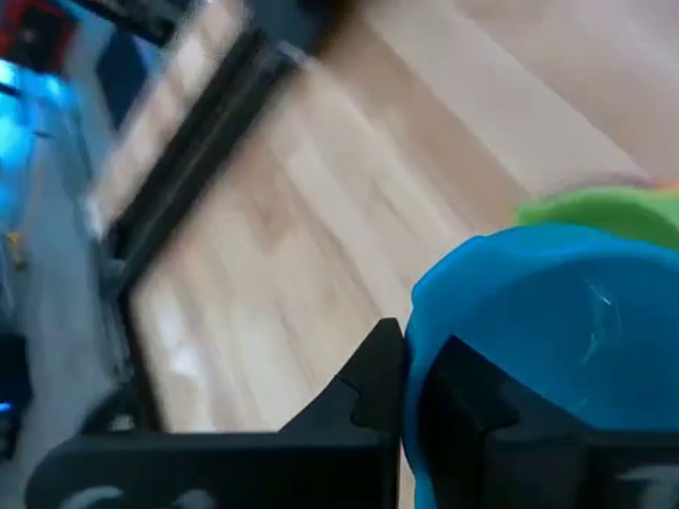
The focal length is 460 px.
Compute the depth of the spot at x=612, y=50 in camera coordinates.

21.6 centimetres, roughly.

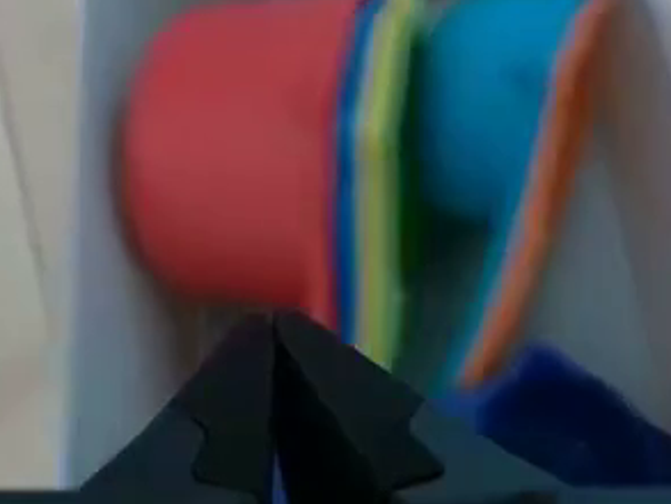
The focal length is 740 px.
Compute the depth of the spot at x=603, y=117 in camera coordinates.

22.8 centimetres, roughly.

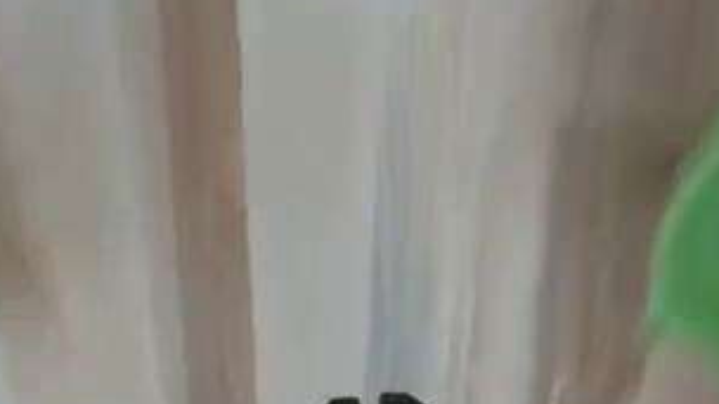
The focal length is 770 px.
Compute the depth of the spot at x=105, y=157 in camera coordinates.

26.4 centimetres, roughly.

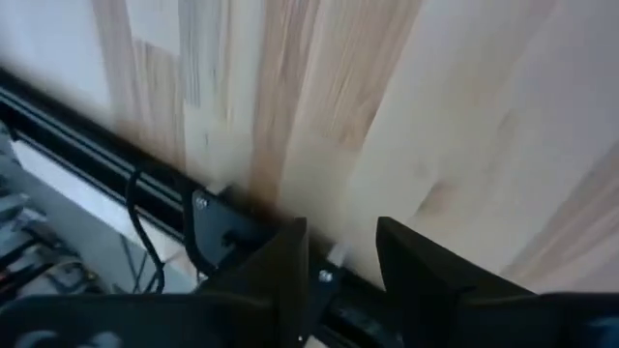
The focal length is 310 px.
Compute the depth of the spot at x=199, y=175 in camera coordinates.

26.2 centimetres, roughly.

